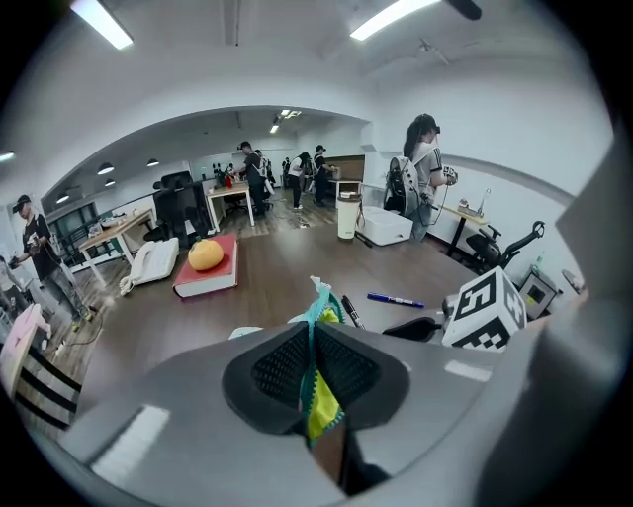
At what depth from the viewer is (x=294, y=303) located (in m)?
0.33

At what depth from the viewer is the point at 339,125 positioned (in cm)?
340.5

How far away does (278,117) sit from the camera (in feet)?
12.49

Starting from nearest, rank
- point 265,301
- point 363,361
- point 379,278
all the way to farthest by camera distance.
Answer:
point 363,361, point 265,301, point 379,278

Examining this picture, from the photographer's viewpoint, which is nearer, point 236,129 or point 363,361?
point 363,361

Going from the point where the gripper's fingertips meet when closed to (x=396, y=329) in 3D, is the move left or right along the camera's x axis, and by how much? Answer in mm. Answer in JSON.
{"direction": "right", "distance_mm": 132}

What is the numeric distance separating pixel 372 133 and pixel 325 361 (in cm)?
381.6

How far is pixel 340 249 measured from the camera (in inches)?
21.54

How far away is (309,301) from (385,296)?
0.18m

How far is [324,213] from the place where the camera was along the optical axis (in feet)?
11.19

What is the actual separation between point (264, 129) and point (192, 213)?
17.029 feet

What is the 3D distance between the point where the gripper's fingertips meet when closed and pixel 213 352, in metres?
0.08

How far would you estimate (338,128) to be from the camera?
137.23 inches

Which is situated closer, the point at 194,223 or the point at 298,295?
the point at 298,295

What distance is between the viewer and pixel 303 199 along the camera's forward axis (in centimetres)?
467.9

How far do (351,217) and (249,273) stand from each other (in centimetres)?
41.1

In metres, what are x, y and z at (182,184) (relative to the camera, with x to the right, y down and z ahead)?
(-1.265, -0.642, 1.108)

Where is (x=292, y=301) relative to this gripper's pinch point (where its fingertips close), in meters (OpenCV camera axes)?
(-0.054, 0.068, 0.228)

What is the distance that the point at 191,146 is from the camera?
12.043 ft

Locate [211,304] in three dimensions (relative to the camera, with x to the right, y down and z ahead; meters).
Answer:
(-0.252, 0.136, 0.318)

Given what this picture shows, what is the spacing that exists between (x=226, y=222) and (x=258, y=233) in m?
1.17

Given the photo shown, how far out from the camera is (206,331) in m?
0.25

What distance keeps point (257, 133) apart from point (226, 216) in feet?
12.08

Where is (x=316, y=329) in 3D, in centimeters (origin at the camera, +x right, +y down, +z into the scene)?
(0.3, 6.0, 10.4)

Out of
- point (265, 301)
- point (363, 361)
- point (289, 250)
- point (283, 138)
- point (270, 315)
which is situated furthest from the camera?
point (283, 138)

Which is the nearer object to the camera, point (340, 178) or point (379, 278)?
point (379, 278)

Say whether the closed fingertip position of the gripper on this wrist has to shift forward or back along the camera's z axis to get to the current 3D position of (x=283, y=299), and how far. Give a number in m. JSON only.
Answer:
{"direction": "forward", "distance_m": 0.233}
